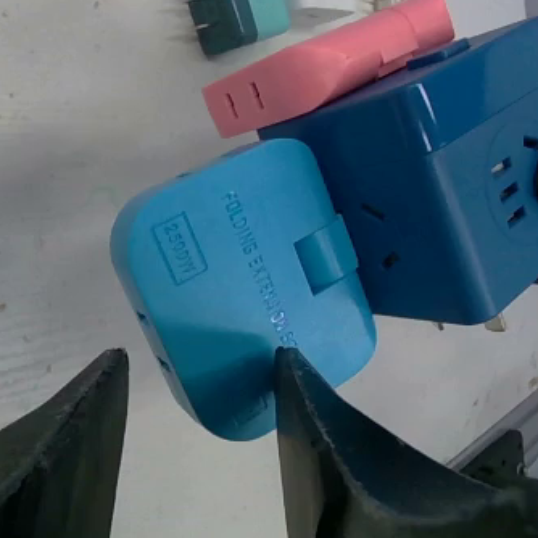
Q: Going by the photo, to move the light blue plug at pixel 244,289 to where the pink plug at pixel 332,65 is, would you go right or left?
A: Right
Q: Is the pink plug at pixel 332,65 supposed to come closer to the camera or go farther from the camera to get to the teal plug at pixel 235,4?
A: Farther
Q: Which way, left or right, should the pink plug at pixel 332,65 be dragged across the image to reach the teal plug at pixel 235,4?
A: Left
